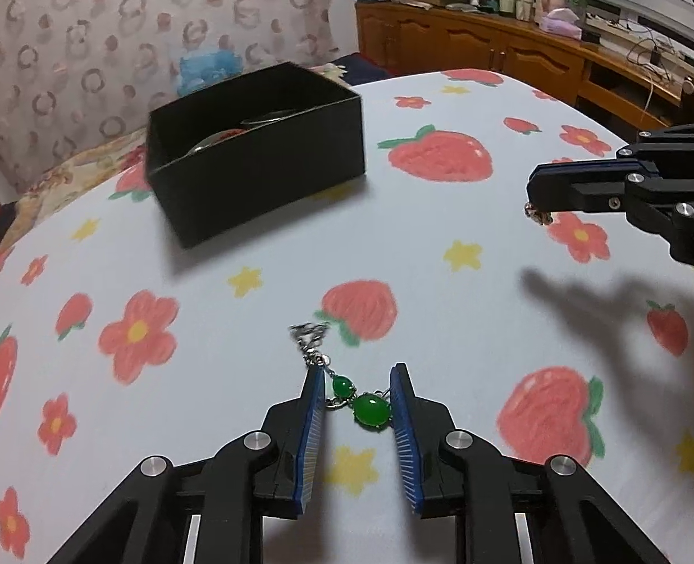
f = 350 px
Range to the spot at (421, 419)? Reply in plain English.

Looks like 85 mm.

Range to the spot at (416, 85)? Reply in plain English.

Looks like 333 mm.

Range to the spot at (445, 546)? Reply in plain English.

Looks like 91 mm.

Range to the spot at (339, 87)? Reply in plain English.

Looks like 196 mm.

Range to the spot at (230, 305)? Reply in plain English.

Looks like 166 mm.

Range to the spot at (314, 77)? Reply in plain English.

Looks like 225 mm.

